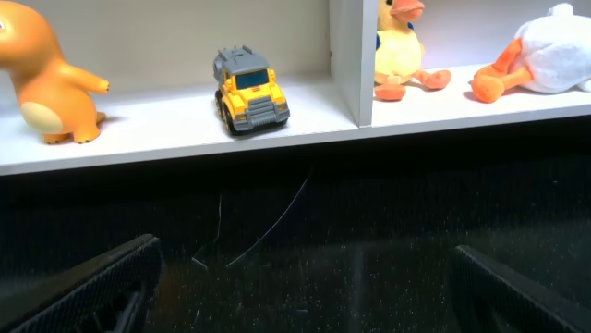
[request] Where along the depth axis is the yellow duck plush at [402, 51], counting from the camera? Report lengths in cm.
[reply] Approximately 34.1 cm.
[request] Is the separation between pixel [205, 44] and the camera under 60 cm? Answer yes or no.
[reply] Yes.
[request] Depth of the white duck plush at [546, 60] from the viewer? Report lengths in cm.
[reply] I'd say 29.5 cm.
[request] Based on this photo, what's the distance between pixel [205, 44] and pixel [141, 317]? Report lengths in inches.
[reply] About 16.0 in, straight-line.
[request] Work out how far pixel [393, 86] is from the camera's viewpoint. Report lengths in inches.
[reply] The camera is 13.4 in from pixel [393, 86].
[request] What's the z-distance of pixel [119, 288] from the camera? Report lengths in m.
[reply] 0.078 m.
